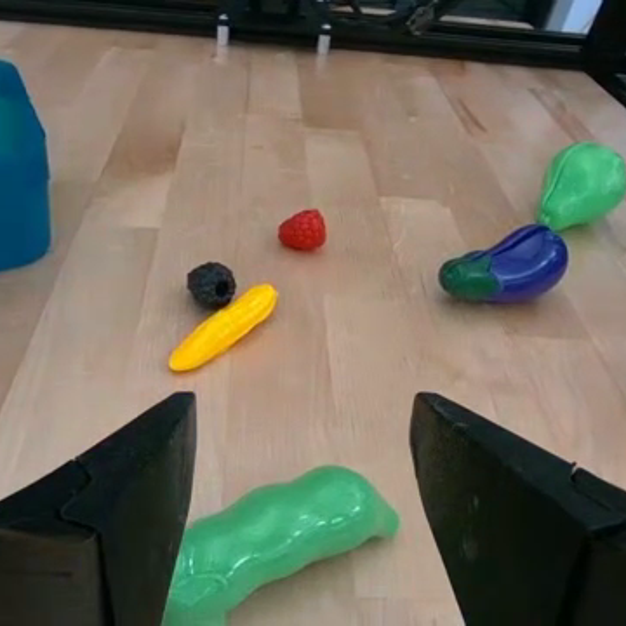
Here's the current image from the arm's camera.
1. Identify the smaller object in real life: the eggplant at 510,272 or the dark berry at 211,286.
dark berry
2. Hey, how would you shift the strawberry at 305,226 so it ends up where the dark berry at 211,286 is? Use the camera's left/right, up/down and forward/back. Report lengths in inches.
left by 1.9, then down by 1.4, then back by 1.8
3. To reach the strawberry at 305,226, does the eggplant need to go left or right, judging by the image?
left
